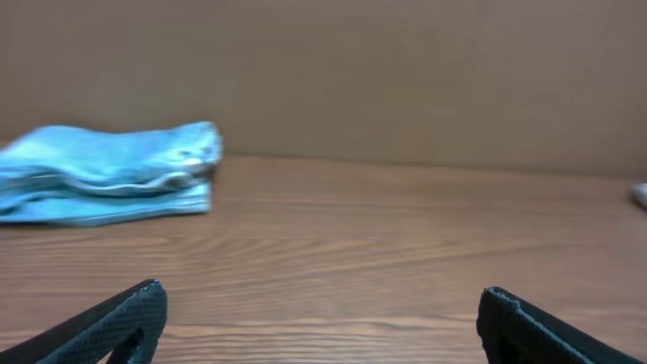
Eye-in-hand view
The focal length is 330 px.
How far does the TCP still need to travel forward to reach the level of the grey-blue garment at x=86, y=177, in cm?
27.7
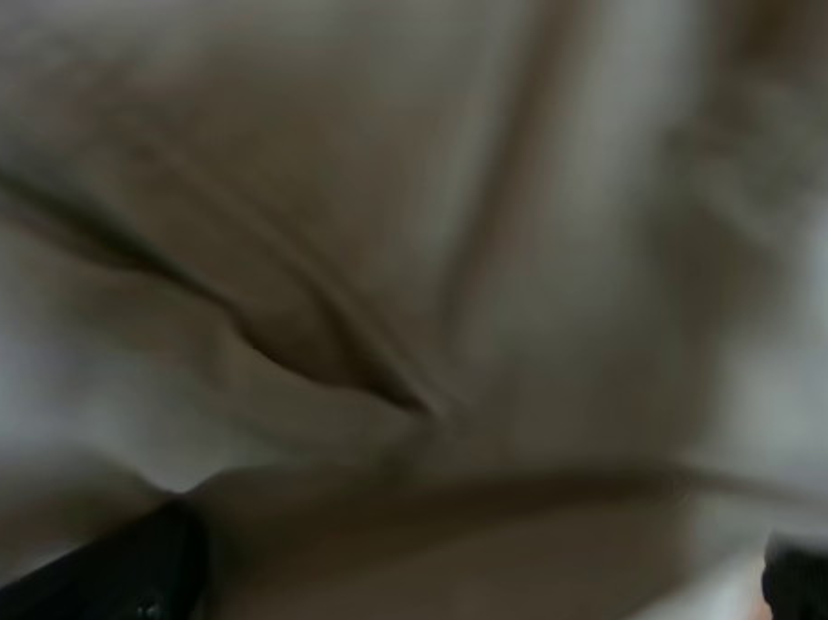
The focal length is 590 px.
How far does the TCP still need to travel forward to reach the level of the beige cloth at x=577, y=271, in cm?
1.9
